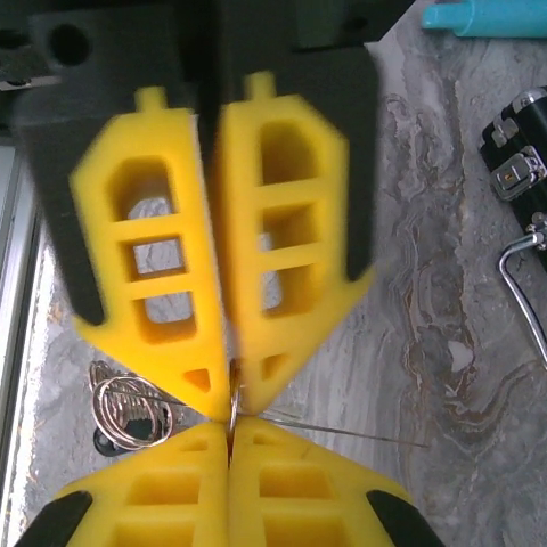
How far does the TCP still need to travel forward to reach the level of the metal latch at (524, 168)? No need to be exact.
25 centimeters
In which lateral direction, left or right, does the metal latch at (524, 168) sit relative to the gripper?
right
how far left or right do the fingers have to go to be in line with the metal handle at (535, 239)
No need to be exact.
22 centimeters to the right
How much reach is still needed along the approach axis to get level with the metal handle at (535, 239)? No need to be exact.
23 centimeters
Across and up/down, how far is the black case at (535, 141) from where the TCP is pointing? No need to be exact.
22 centimeters to the right, then 2 centimeters up
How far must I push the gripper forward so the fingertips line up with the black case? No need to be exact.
25 centimeters
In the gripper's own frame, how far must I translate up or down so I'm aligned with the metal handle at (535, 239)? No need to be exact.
4 centimeters down
